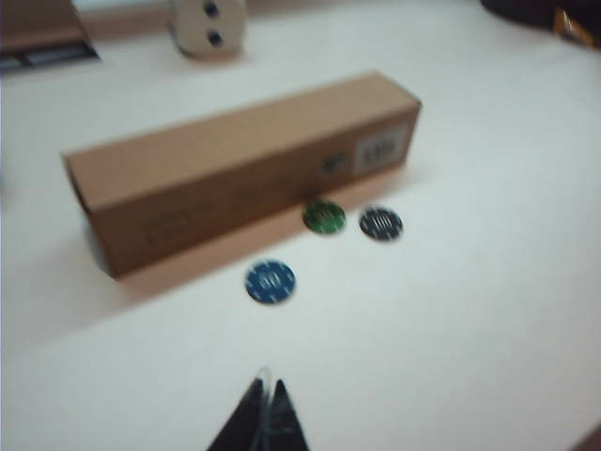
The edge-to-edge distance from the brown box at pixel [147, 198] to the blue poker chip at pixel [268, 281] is 1.4 in.
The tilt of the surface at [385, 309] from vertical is 90 degrees.
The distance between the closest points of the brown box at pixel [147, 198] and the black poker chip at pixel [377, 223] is 1.1 in.
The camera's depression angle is 49 degrees.
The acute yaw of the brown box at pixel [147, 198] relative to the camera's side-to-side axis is 32 degrees.
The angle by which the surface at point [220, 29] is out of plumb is 1 degree.
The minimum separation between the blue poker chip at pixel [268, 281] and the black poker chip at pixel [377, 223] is 3.1 in.
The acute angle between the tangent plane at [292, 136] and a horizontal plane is 1 degree.
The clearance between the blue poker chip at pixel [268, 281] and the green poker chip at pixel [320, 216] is 1.8 in.
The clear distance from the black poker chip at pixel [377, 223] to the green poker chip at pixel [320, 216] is 0.5 in.
